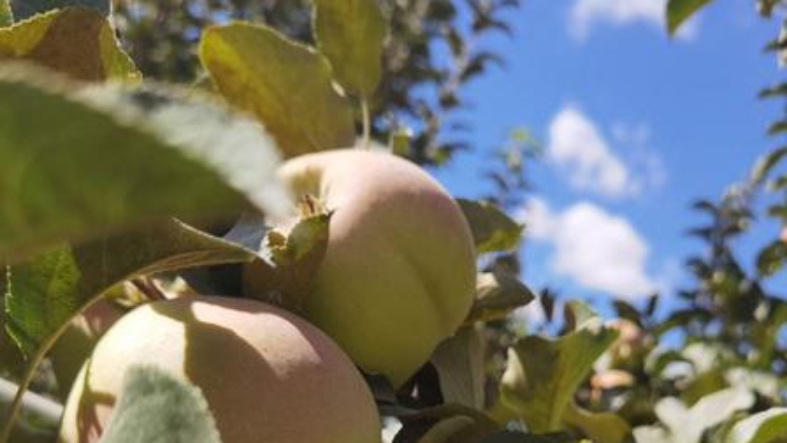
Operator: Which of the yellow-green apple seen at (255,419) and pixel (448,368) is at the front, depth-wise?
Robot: yellow-green apple seen at (255,419)
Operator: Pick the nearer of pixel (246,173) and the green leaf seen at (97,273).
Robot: pixel (246,173)
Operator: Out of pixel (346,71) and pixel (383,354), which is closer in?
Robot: pixel (383,354)
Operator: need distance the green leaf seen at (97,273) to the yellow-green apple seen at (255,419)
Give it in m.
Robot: 0.049
